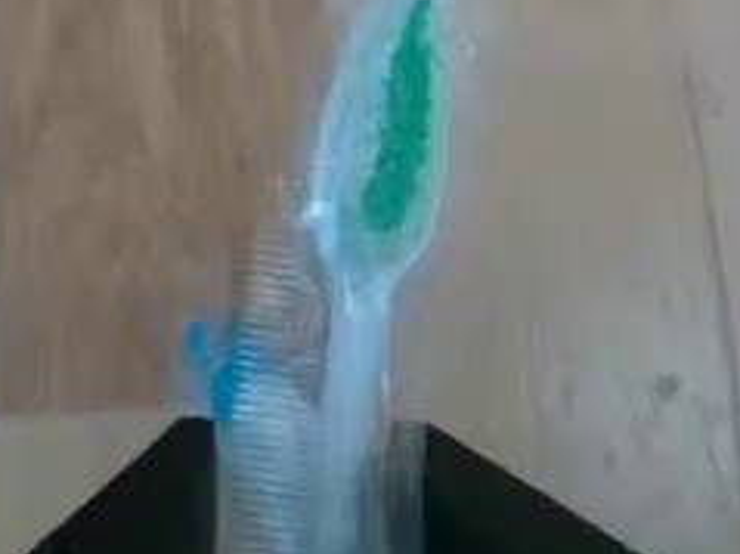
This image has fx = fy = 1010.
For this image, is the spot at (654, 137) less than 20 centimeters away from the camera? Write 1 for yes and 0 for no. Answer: 1
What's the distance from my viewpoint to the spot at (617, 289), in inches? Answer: About 4.9 inches
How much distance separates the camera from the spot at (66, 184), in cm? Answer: About 12.5 centimeters
